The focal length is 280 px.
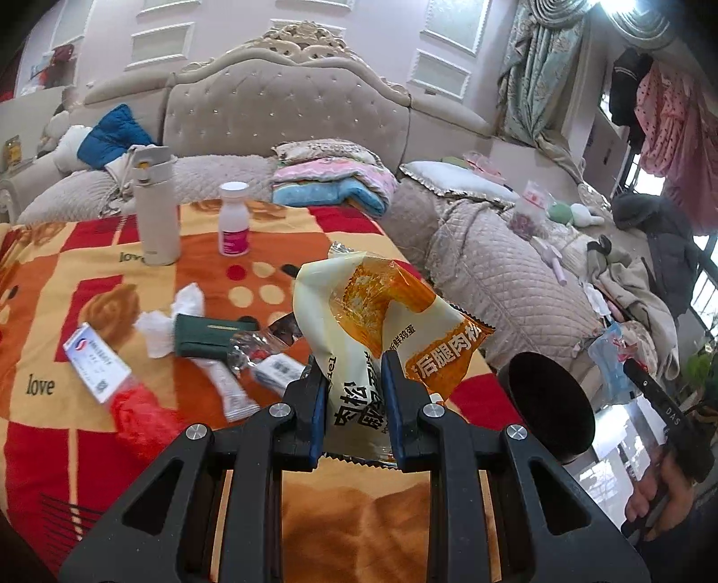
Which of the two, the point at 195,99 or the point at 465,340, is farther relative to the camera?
the point at 195,99

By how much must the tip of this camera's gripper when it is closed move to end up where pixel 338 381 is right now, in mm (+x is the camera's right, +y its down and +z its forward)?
(-6, -2, -33)

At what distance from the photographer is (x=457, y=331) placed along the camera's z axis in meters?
0.131

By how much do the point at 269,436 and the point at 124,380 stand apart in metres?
0.217

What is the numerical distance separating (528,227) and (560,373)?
96.3 centimetres

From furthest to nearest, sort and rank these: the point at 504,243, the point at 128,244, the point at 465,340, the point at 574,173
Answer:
1. the point at 574,173
2. the point at 504,243
3. the point at 128,244
4. the point at 465,340

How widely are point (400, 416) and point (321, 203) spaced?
1.005 metres

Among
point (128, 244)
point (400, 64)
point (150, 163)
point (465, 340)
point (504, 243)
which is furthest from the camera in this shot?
point (400, 64)

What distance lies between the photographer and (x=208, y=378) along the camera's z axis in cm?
23.0

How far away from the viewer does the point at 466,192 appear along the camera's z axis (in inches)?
52.11

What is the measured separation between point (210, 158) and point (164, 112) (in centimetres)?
54.2

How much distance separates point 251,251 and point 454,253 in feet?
3.159

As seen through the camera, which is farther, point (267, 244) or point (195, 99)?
point (195, 99)

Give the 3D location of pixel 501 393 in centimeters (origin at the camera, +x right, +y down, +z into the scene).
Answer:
(18.1, 12.4, 29.2)

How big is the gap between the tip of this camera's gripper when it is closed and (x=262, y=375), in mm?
127

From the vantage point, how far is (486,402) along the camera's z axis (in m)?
0.270

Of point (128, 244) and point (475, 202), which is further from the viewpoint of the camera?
point (475, 202)

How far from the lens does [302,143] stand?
113.4cm

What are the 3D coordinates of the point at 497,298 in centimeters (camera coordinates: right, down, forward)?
(52.4, 1.8, 92.1)

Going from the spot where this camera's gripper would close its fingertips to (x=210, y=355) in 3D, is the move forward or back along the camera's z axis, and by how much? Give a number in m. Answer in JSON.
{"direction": "forward", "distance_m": 0.099}

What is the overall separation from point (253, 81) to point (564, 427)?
5.882ft

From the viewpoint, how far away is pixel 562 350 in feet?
2.132

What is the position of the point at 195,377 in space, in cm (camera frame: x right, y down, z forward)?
(-15.3, 8.2, 22.6)

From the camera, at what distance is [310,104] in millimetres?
1228

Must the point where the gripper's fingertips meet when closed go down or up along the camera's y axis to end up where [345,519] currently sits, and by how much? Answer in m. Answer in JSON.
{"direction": "down", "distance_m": 0.139}

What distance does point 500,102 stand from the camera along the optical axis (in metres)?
1.608

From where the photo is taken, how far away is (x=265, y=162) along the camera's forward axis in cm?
120.0
